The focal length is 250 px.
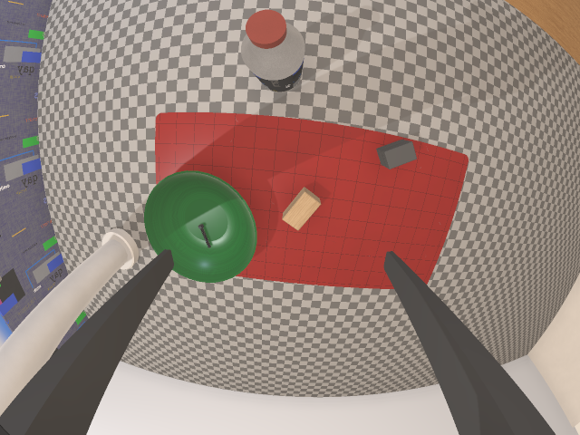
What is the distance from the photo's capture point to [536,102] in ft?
0.955

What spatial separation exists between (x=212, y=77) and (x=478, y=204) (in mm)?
526

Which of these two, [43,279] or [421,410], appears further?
[421,410]

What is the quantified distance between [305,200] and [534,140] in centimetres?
52.6

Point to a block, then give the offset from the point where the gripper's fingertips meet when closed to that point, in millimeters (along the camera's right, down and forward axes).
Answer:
[301,208], offset (23, -33, 250)

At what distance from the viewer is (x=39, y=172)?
1.191 feet

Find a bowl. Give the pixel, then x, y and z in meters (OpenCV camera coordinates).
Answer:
(193, 209), at (-0.164, -0.013, 0.395)

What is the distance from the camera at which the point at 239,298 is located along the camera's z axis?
18.60 inches

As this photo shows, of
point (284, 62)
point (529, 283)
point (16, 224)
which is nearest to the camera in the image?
point (284, 62)

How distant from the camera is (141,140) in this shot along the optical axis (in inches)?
13.98

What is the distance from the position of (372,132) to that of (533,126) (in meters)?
0.399

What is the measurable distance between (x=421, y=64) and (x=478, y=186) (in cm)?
24.8

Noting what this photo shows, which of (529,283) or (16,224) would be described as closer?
(16,224)

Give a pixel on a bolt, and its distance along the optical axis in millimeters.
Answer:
(204,235), 403 millimeters

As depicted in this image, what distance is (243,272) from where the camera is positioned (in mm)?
444

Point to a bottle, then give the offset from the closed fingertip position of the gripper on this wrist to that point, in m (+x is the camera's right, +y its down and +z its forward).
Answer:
[275,58], offset (-0.006, -0.154, 0.065)

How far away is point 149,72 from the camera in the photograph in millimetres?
310

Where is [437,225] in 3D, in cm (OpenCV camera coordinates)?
(27.4, 1.4, 40.0)

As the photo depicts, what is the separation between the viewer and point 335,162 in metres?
0.365

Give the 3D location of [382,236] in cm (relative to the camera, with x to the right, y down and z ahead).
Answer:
(16.3, 3.3, 41.0)

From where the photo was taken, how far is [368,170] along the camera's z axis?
0.368 metres
